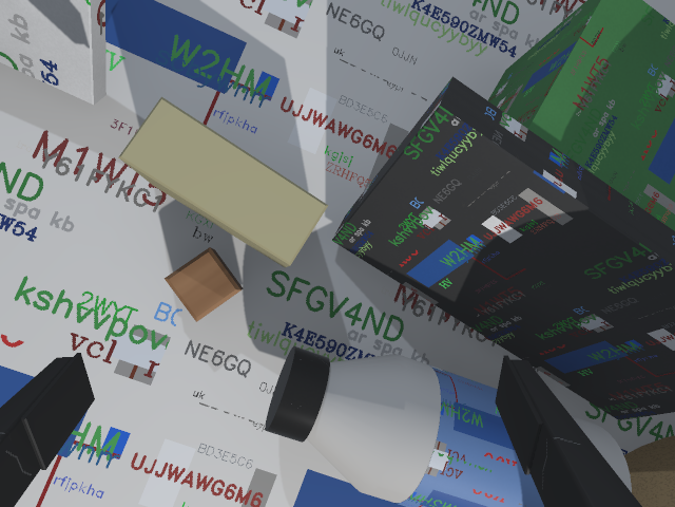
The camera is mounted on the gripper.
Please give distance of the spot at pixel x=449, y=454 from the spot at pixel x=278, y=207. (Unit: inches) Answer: 3.7
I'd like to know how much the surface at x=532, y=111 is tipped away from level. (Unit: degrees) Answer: 89
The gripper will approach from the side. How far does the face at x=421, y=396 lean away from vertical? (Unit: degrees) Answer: 51
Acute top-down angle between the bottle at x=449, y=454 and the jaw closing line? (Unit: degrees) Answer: 20
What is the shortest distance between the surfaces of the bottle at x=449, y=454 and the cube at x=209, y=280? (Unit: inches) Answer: 1.1
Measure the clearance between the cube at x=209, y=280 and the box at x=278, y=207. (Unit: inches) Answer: 0.3
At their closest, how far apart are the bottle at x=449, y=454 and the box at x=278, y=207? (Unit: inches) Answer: 1.1
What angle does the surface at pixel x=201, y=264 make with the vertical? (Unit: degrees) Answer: 88
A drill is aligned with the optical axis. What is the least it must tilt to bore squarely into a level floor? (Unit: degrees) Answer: 9
